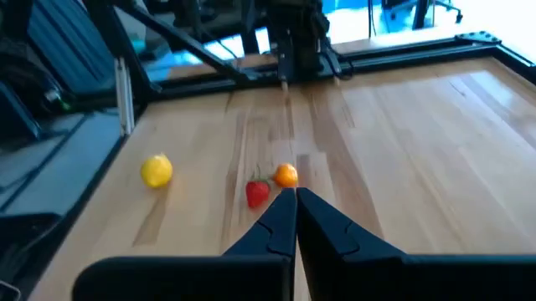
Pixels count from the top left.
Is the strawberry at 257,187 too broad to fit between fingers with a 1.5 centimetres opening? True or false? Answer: true
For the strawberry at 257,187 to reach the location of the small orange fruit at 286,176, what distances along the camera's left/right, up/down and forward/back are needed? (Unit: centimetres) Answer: right by 4, then up by 1, then forward by 1
